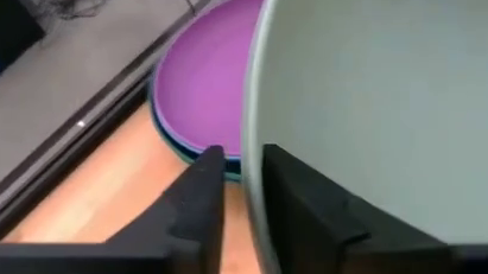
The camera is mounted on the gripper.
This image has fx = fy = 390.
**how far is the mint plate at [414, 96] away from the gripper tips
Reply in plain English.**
Looks like 0.089 meters.

